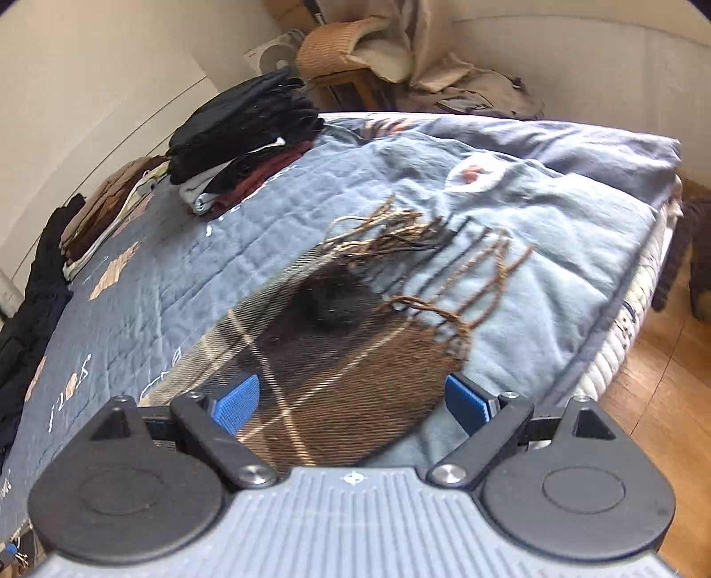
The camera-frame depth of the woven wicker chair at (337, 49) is 0.945 m.
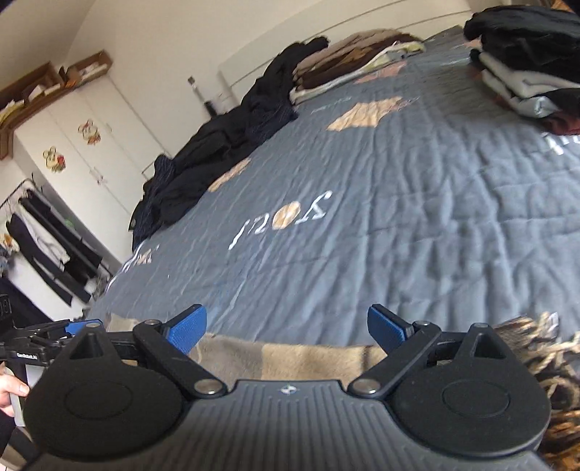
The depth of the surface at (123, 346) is 0.077 m.
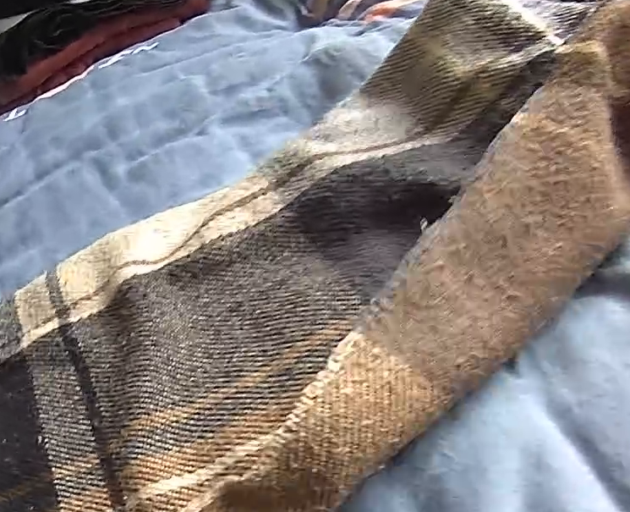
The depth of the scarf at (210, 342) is 0.211 m.
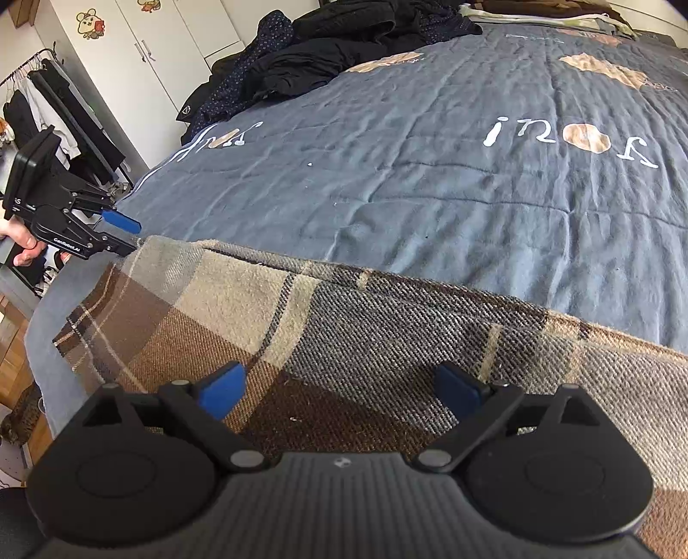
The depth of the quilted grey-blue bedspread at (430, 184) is 0.255 m.
